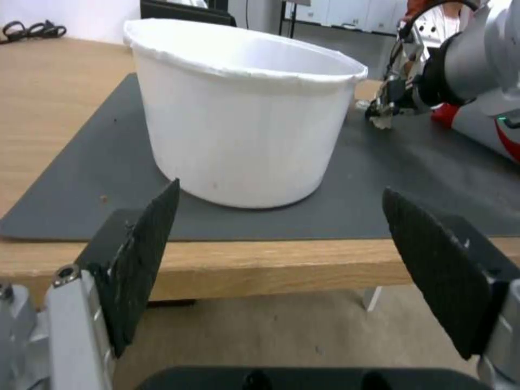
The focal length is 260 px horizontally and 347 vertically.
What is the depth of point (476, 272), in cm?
7.7
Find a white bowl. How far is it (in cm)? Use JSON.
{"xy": [246, 106], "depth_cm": 18.9}
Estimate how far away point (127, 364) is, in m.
0.916
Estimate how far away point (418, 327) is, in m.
1.204
